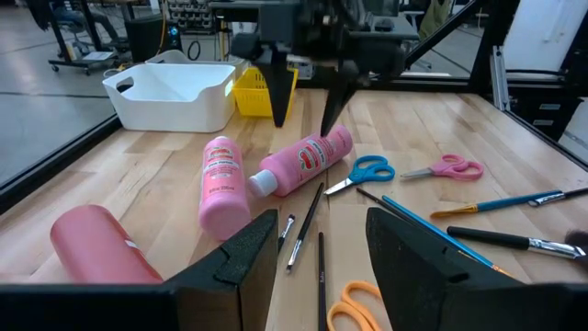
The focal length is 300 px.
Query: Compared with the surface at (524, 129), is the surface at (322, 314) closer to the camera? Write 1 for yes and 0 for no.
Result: 1
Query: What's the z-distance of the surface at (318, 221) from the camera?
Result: Approximately 32.7 centimeters.
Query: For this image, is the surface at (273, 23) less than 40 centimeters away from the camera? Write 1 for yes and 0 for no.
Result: 1
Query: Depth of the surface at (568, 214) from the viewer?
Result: Its depth is about 33.9 centimeters.
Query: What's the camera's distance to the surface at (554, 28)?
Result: 312.9 centimeters.
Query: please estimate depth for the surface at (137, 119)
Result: 49.9 centimeters from the camera.
